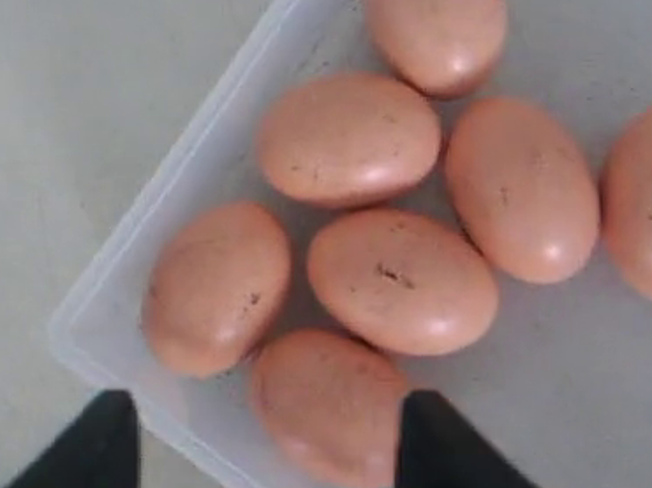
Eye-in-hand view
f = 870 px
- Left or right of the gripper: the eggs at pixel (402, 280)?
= right
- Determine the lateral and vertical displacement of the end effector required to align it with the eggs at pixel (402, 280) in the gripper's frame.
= Right 0.038 meters, then down 0.031 meters.
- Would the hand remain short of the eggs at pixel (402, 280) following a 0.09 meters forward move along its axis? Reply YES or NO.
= YES.
